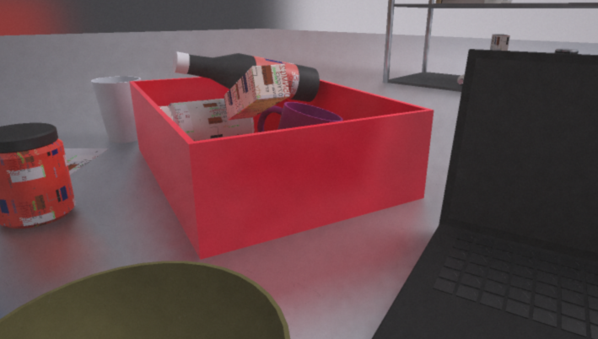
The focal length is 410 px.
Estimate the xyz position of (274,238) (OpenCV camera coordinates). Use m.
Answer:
(-0.026, 0.074, 0.445)

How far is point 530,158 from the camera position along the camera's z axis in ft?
1.301

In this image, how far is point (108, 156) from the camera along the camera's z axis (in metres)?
0.704

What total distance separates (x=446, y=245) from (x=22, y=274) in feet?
1.334

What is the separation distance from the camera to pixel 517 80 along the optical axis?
1.294ft

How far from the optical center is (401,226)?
470 millimetres

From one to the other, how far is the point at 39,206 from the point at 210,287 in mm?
284

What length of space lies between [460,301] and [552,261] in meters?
0.120

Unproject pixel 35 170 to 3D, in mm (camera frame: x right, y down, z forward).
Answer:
(-285, 1, 454)

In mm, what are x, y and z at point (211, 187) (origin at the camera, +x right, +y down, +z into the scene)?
(-83, 17, 391)

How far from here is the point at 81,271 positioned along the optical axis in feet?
1.295

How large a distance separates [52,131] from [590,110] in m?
0.556

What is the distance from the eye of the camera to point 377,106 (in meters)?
0.586

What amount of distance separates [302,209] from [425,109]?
20.1 cm

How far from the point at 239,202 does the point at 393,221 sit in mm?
187

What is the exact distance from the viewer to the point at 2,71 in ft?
5.523

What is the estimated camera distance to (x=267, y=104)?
537 millimetres

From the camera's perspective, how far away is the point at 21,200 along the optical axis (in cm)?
45.6
